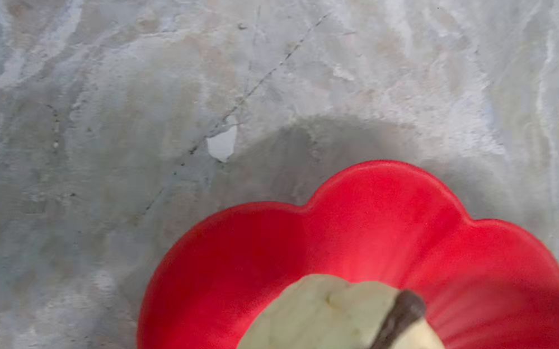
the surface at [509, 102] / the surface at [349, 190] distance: 15.7 centimetres
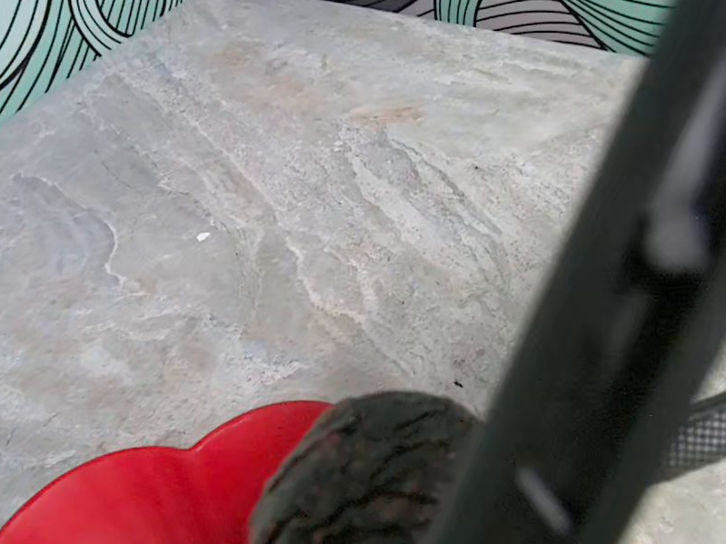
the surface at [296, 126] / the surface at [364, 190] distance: 10.2 centimetres
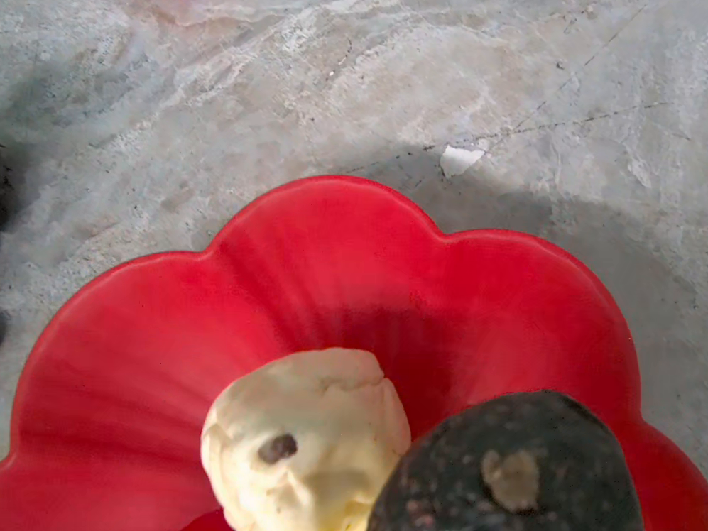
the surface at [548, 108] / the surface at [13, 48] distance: 28.8 centimetres
